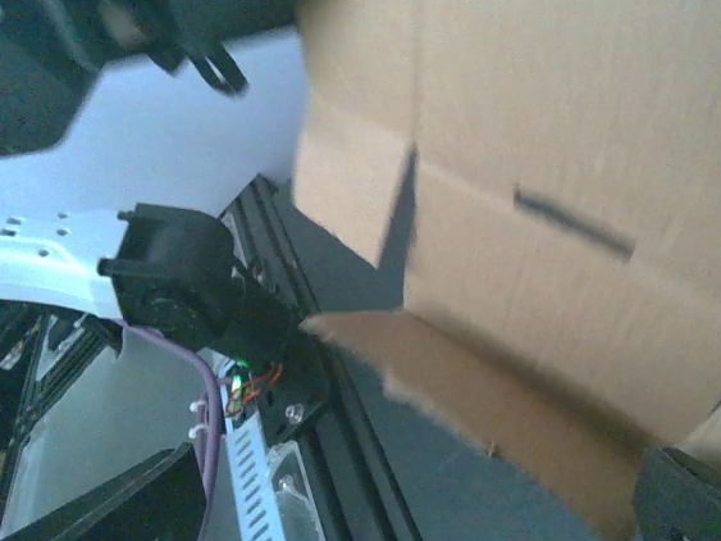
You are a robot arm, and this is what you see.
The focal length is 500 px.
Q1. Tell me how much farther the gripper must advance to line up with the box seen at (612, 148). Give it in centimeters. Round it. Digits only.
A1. 3

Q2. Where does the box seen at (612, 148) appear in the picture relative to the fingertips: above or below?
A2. above

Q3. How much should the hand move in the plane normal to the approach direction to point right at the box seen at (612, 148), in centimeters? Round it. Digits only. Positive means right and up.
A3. [4, 6]

